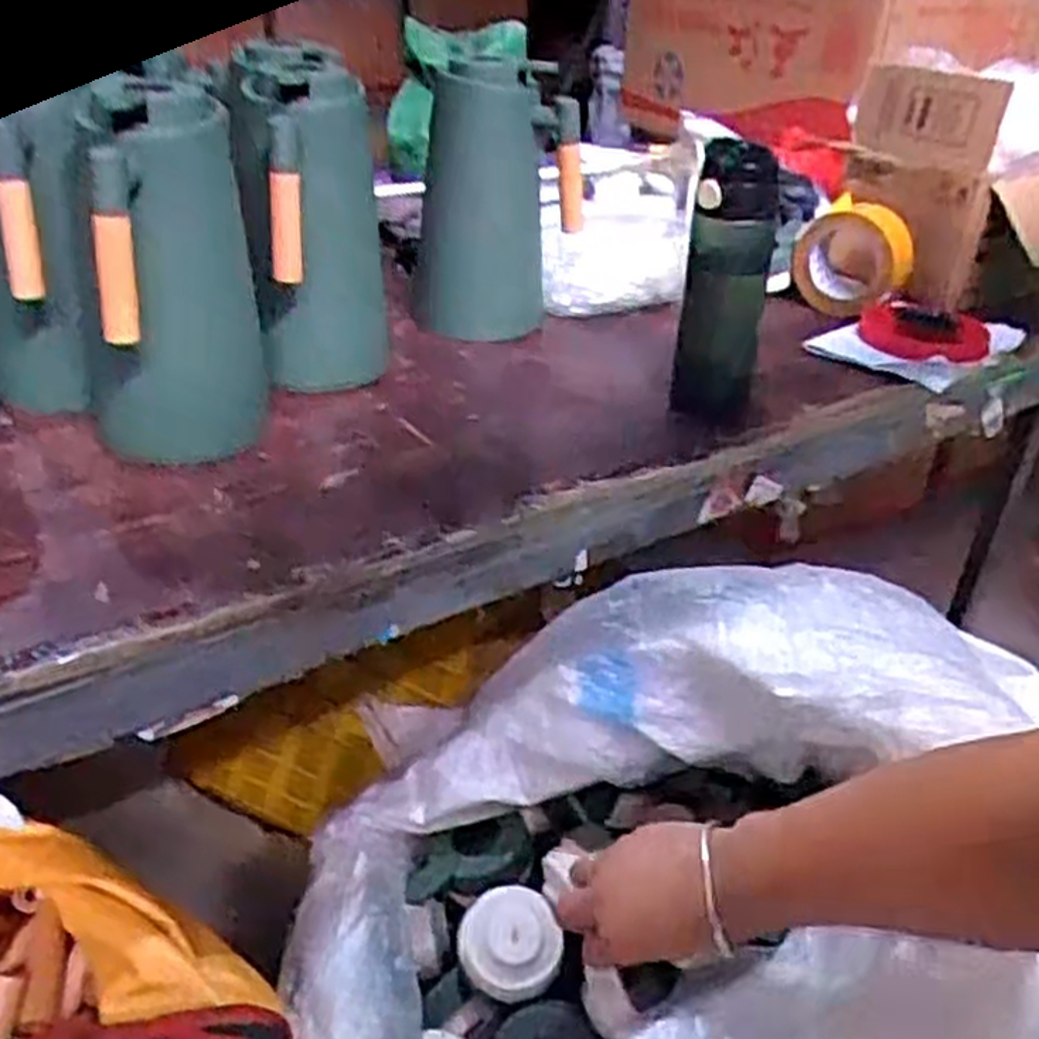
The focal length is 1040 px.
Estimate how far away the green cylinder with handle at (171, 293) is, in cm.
75.3
